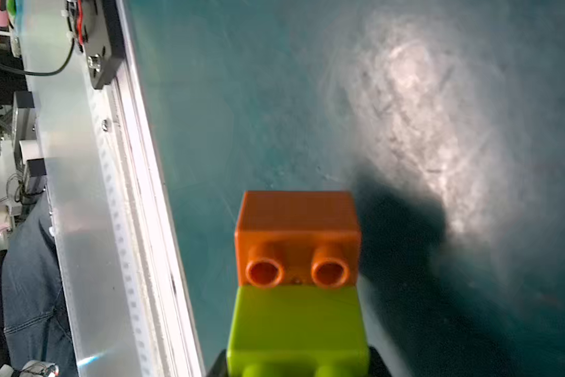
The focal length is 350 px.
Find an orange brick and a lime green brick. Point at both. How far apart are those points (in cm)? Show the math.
Orange brick: at (298, 230), depth ≈ 8.9 cm
Lime green brick: at (298, 352), depth ≈ 7.6 cm
Difference across the image ≈ 2.3 cm
Depth difference = 8.9 - 7.6 = 1.3 cm
Total distance = sqrt(difference across the image^2 + depth difference^2) = sqrt(2.3^2 + 1.3^2) = 2.6 cm
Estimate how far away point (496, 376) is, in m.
0.09
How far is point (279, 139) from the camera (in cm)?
13.9
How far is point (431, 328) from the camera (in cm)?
10.1
